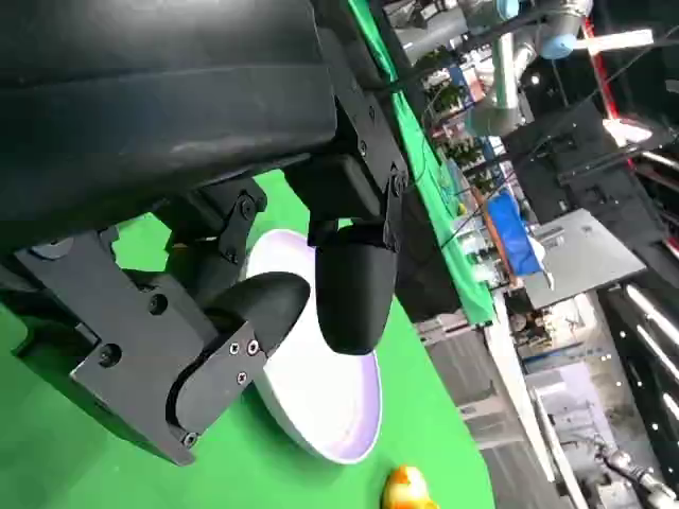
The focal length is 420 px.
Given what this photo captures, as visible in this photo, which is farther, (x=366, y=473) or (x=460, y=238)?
(x=460, y=238)

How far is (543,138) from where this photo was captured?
232.8 cm

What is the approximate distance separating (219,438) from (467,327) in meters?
1.01

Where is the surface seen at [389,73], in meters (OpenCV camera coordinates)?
(0.103, -0.422, 0.958)

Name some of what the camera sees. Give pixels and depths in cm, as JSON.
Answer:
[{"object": "plate", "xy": [330, 419], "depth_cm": 34.8}]

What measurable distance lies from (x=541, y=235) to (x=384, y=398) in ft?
4.87

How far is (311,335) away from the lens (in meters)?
0.37

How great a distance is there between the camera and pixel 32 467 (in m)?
0.16

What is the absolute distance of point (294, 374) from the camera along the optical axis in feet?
1.07

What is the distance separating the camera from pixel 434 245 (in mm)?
1087

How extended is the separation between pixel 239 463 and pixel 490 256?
104.6cm

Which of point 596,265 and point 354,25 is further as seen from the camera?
point 596,265

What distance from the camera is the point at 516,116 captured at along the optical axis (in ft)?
5.29

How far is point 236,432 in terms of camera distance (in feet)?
0.84

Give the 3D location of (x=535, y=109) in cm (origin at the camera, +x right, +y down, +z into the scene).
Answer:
(255.7, -198.1, 558.8)

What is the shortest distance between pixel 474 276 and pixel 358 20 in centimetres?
68.9

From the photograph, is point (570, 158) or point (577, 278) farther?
point (570, 158)

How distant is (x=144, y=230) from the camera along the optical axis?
0.827 feet
